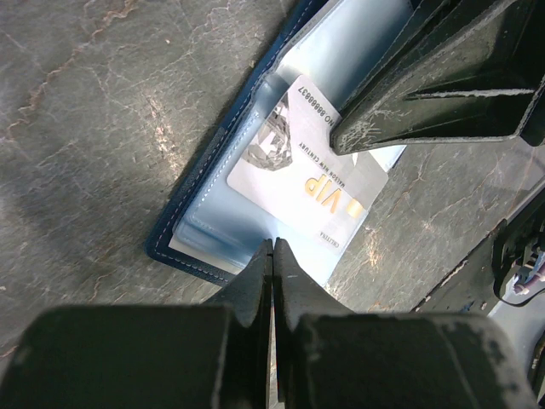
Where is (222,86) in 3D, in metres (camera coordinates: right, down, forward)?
(-0.021, -0.046, 0.129)

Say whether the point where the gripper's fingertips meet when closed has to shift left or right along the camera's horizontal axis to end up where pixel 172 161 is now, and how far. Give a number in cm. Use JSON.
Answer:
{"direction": "left", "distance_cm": 3.8}

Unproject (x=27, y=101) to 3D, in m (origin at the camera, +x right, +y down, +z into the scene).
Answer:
(-0.073, -0.030, 0.096)

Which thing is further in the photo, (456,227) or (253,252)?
(456,227)

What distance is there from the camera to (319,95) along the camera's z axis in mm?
143

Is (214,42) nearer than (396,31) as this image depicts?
Yes

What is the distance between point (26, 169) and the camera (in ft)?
0.329

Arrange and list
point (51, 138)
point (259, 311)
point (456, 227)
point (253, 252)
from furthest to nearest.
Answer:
1. point (456, 227)
2. point (253, 252)
3. point (51, 138)
4. point (259, 311)

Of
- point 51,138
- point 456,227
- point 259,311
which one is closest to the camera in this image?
point 259,311

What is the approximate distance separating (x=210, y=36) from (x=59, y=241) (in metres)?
0.089

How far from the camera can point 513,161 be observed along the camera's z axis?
319mm

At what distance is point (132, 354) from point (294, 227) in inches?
5.10

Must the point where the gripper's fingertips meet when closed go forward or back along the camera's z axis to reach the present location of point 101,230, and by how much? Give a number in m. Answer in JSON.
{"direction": "back", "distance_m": 0.032}

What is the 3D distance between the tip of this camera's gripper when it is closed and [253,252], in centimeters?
0.9

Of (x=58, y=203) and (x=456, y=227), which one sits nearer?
(x=58, y=203)

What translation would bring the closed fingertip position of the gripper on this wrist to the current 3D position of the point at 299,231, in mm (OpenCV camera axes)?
(12, -7, 12)

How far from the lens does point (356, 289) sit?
0.220 meters

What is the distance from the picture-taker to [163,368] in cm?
3.0

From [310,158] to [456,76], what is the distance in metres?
0.067

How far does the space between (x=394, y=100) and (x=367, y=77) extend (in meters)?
0.016

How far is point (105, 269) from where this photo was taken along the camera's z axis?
0.400ft

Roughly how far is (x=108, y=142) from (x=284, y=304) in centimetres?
8.1

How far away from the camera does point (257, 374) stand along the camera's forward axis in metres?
0.059

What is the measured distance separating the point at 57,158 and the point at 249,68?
0.077 meters

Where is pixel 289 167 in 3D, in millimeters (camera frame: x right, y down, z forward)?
(5, -17, 145)

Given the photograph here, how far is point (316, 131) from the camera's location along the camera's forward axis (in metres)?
0.147

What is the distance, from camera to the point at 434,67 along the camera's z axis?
129 mm
